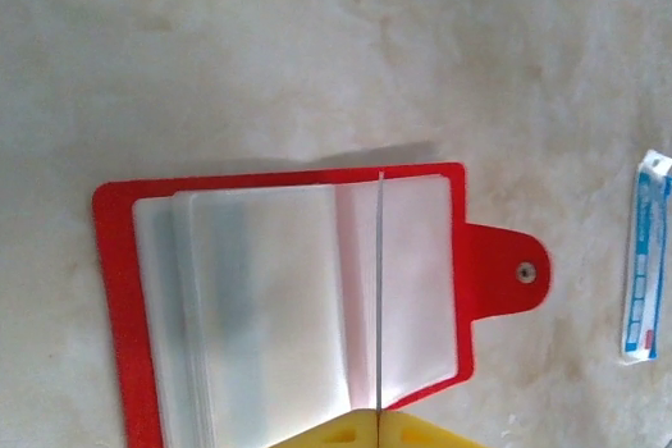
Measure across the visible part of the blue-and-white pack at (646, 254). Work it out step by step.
Actual size: about 19.1 cm
Edge pixels: (637, 361), (656, 152)
Size in pixels = sqrt((656 - 637)^2 + (361 - 152)^2) = 210 px
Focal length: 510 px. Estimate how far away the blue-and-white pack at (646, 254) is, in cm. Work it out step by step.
Distance = focal length * actual size / size in pixels = 510 * 19.1 / 210 = 46.4 cm
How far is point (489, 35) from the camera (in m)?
0.276
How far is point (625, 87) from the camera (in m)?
0.410
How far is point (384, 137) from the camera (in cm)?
22.5
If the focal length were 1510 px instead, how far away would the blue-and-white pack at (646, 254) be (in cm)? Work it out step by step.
Distance = focal length * actual size / size in pixels = 1510 * 19.1 / 210 = 137.3 cm
